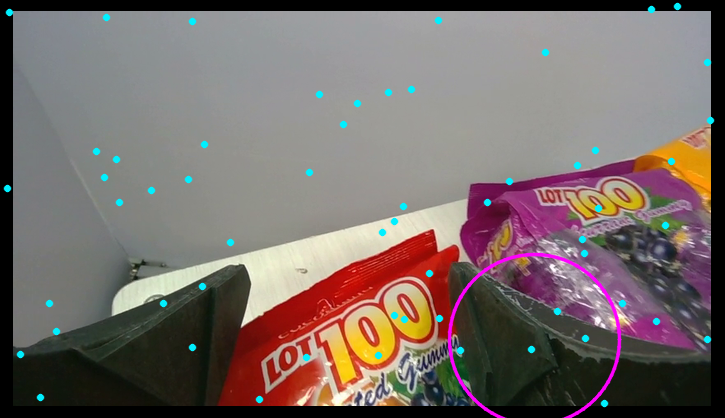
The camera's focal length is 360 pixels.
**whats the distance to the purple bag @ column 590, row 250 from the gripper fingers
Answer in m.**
0.117 meters

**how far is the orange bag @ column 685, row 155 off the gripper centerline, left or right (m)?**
0.224 meters right

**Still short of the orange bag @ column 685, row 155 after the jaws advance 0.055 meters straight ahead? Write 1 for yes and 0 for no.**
1

